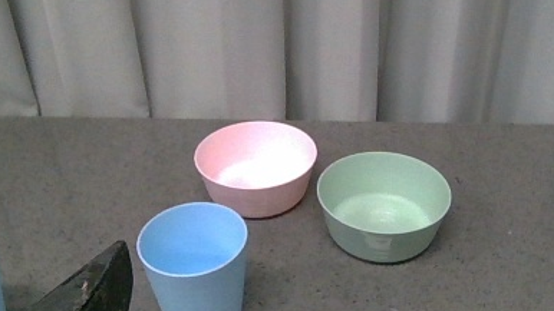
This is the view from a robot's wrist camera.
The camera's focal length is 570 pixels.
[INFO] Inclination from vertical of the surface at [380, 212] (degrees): 81 deg
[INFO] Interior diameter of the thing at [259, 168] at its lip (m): 0.11 metres
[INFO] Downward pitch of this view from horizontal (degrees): 32 deg
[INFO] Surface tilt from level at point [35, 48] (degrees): 88 deg
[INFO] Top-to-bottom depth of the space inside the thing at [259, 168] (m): 0.05 metres
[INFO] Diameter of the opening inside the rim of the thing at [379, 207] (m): 0.11 metres
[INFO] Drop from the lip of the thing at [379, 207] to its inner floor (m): 0.04 metres
